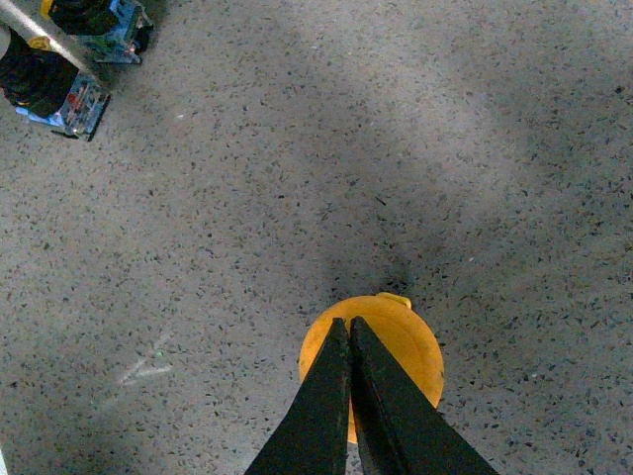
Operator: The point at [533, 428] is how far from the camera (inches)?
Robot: 6.0 inches.
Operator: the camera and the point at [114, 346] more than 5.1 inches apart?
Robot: Yes.
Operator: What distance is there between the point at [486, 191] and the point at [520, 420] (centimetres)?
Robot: 9.6 centimetres.
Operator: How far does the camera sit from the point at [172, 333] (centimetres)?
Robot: 18.8 centimetres.
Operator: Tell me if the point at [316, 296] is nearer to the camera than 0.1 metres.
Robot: No.
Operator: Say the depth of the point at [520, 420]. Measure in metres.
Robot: 0.154 metres.
